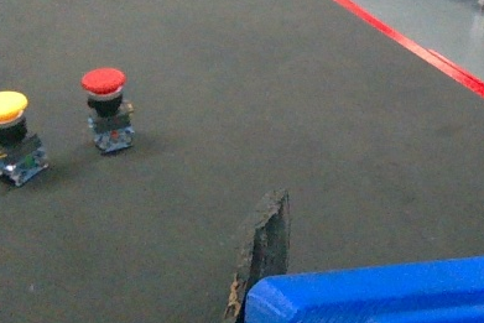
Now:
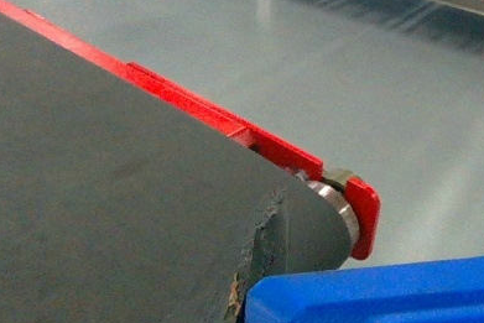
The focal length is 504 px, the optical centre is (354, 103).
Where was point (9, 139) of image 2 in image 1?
[354, 89]
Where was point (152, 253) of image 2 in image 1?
[478, 197]
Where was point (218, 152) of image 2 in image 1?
out of view
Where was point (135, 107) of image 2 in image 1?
[441, 84]
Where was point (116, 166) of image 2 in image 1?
[437, 126]
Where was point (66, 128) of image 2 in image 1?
[392, 89]
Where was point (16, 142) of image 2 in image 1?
[359, 93]
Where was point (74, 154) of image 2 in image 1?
[403, 110]
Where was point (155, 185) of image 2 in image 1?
[470, 147]
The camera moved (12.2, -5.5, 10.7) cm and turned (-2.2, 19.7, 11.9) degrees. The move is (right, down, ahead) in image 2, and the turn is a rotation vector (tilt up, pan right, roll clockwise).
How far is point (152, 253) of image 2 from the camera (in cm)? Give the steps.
In image 1: (478, 197)
Lens distortion: small
Without the rotation = (478, 197) rotated by (2.2, -19.7, -11.9) degrees = (317, 166)
Disparity in x = 317 - 152 = 165 px
Pixels from centre = 317 - 354 = -37 px
Depth = (focal length * move right - pixels from centre * move ahead) / disparity = (504 * 12.2 - (-37) * 10.7) / 165 = (6148.8 - (-395.9)) / 165 = 6544.7 / 165 = 39.7 cm
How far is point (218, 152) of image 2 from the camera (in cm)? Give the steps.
In image 1: out of view, so can't triangulate
Estimated depth: about 50.9 cm
